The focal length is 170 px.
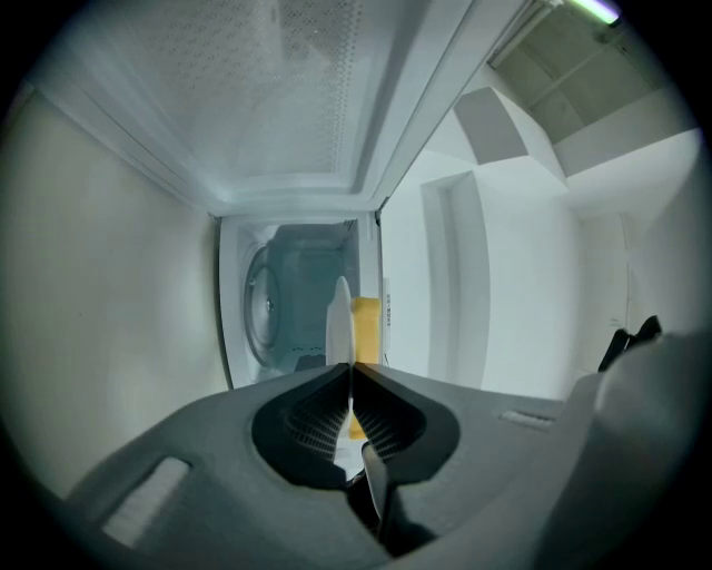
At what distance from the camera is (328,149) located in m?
0.125

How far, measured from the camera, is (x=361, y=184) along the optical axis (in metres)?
0.166

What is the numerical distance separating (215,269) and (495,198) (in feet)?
2.932

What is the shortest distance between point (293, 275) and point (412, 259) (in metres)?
0.434

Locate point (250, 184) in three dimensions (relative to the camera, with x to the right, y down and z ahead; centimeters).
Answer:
(-11.6, -10.9, 15.3)

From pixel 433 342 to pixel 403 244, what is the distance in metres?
0.418

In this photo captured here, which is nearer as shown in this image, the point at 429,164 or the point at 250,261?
the point at 250,261

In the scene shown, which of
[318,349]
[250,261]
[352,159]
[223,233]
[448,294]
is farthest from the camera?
[448,294]

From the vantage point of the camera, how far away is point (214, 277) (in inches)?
8.32

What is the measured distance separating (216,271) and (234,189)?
13.3cm

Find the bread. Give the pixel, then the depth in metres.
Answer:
(366,324), 0.120 metres

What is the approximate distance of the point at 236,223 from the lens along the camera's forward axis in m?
0.206

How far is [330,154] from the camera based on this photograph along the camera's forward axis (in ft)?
0.427

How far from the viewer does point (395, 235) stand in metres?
0.618

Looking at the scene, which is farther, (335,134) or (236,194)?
(236,194)

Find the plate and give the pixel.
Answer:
(337,322)

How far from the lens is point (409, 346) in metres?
0.621

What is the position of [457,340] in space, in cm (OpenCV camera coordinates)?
(45.0, 25.5, 65.1)

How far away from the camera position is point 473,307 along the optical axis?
575mm
